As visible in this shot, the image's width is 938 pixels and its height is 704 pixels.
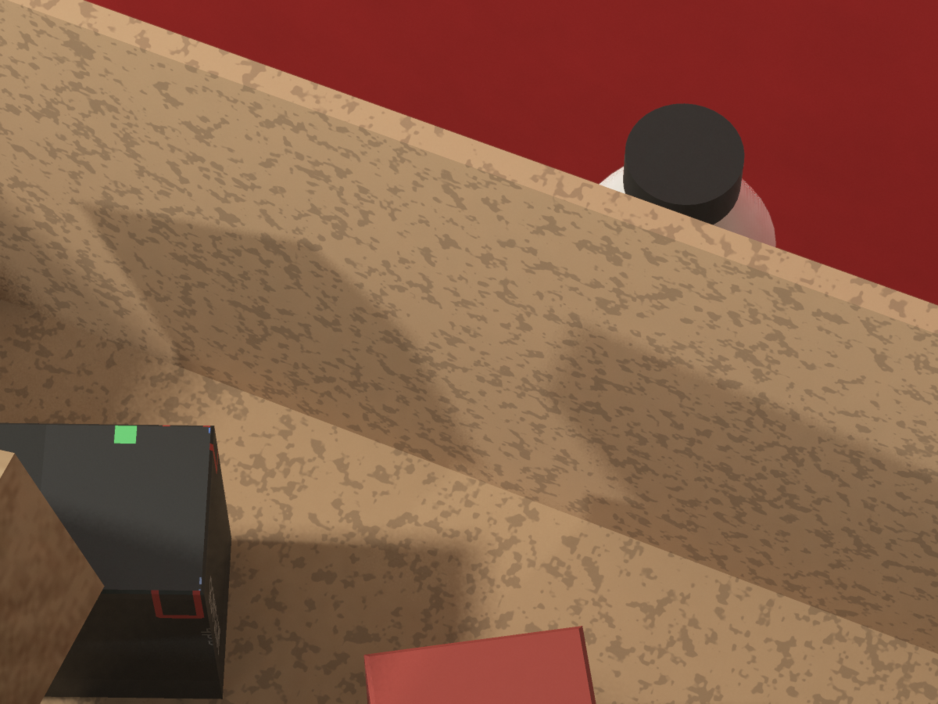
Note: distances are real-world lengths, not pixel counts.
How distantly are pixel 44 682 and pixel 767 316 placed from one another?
0.654 ft

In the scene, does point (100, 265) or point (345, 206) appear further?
point (100, 265)

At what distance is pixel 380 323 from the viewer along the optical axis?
0.871 metres

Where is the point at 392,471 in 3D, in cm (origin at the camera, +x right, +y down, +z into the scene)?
(-2.2, 3.4, 93.0)

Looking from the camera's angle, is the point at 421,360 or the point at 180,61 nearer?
the point at 180,61

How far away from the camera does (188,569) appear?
838 millimetres

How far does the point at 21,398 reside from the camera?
3.088 feet

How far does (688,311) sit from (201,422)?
193mm

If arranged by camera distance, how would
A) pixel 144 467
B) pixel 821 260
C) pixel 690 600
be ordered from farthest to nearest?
pixel 821 260 > pixel 690 600 > pixel 144 467

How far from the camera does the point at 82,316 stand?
94.4cm

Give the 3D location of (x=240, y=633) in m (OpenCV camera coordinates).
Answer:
(-0.063, 0.078, 0.906)

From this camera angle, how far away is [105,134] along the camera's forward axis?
844 millimetres

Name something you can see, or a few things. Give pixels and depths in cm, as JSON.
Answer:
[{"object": "box", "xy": [139, 552], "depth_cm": 84.0}]

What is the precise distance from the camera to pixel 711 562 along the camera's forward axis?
35.91 inches

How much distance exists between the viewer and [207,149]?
0.828m

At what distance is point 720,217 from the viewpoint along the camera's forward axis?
82.3 centimetres

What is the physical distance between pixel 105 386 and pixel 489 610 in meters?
0.131

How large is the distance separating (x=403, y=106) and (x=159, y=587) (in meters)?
0.586
